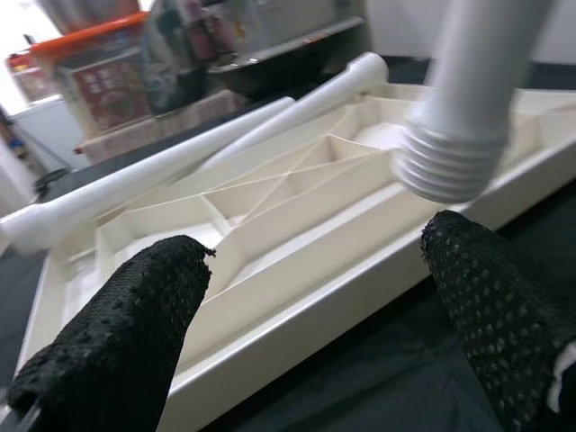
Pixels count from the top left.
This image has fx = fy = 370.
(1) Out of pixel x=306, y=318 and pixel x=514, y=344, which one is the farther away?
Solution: pixel x=306, y=318
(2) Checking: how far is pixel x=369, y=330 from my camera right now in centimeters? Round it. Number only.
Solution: 20
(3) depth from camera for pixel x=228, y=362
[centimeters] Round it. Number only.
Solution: 16
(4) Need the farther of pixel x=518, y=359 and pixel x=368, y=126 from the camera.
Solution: pixel x=368, y=126
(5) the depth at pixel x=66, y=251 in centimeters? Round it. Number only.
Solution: 35
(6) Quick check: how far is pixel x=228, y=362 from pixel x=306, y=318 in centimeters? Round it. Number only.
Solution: 4
